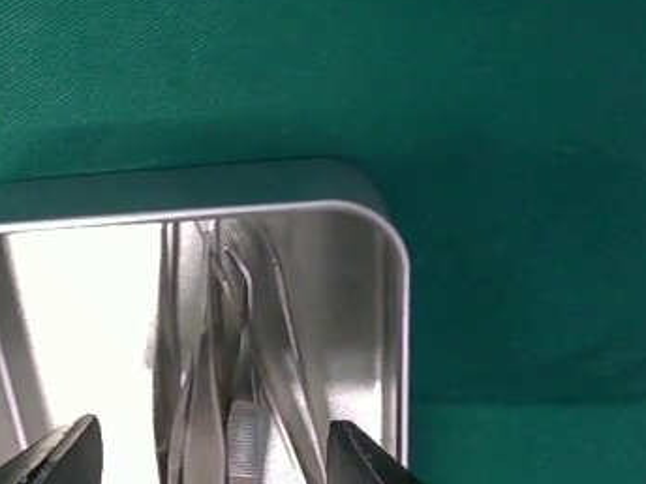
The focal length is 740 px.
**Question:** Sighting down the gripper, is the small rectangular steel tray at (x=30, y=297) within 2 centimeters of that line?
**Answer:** no

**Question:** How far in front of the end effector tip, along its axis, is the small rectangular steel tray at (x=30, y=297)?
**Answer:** The small rectangular steel tray at (x=30, y=297) is 2.9 centimeters ahead.

